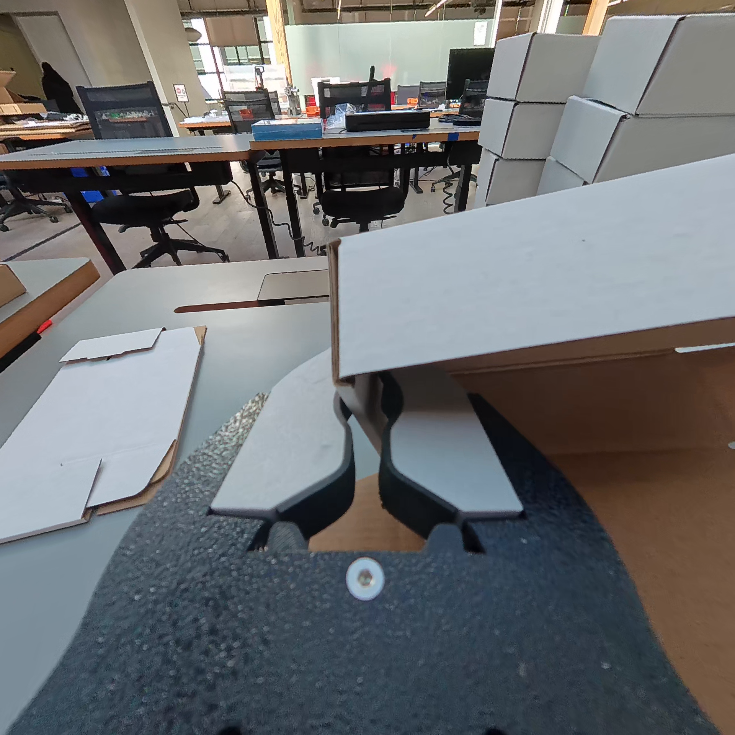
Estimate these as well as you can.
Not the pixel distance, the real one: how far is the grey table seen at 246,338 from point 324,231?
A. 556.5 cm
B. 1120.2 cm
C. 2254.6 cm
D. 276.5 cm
D. 276.5 cm
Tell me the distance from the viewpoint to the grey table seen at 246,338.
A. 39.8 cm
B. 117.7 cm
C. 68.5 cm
A. 39.8 cm
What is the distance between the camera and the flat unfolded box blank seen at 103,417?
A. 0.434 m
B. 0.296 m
B. 0.296 m
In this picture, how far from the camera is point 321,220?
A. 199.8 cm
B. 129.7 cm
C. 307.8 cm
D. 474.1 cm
C. 307.8 cm
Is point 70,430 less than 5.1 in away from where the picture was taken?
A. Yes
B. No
B. No
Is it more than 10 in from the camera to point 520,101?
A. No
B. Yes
B. Yes
